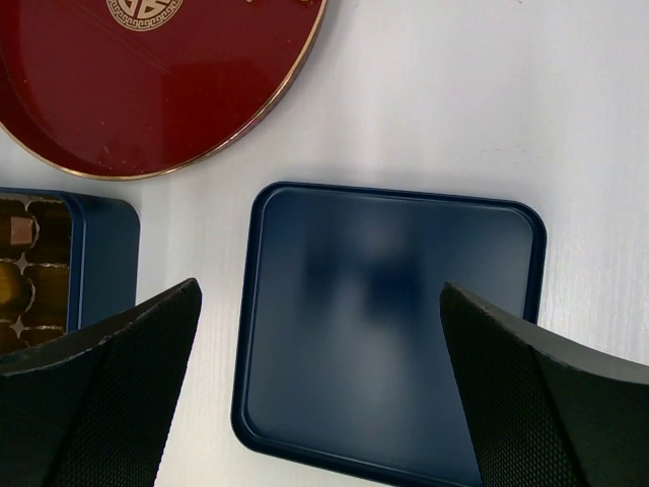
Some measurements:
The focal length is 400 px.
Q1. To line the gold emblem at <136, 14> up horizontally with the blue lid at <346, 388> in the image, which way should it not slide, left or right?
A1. left

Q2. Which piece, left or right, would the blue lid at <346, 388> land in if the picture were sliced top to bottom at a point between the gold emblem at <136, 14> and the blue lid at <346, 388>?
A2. right

